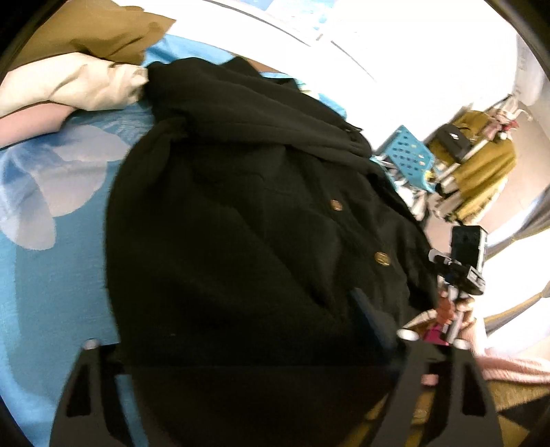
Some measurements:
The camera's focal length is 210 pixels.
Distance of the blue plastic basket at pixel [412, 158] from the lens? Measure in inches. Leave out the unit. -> 28.5
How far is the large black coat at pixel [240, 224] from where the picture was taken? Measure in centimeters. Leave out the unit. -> 12.2
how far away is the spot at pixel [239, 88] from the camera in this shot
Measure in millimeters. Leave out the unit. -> 145
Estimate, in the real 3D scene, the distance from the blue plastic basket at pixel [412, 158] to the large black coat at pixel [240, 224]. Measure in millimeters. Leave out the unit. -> 907
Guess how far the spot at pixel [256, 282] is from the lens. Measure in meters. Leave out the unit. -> 0.106
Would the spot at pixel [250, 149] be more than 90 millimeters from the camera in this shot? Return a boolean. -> True
